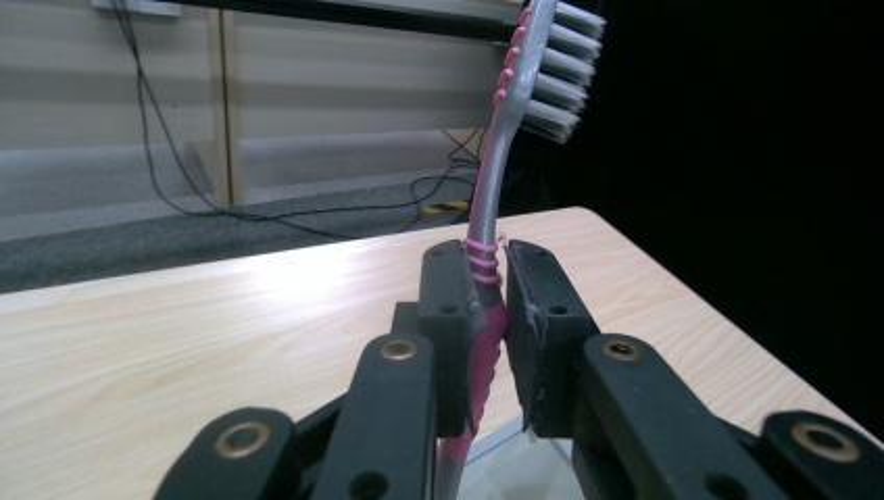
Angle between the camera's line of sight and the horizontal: 36 degrees
